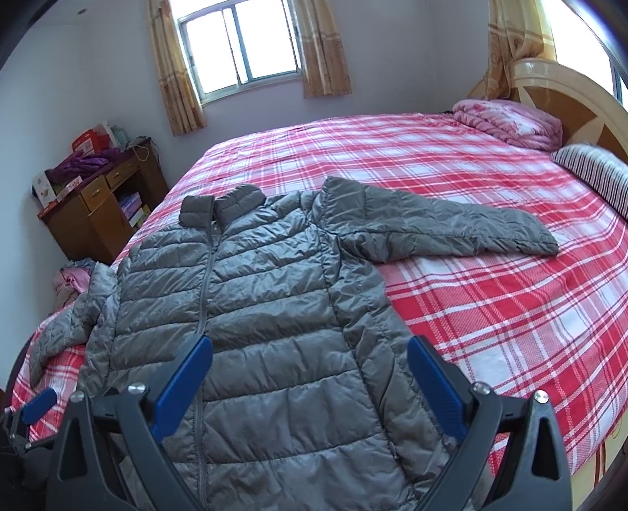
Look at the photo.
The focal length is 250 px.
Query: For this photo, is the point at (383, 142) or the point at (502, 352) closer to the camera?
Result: The point at (502, 352).
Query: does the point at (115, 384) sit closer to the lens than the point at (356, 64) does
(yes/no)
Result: Yes.
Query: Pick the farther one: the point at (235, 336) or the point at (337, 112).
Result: The point at (337, 112).
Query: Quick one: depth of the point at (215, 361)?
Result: 21.9 cm.
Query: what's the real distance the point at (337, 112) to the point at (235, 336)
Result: 222.4 cm.
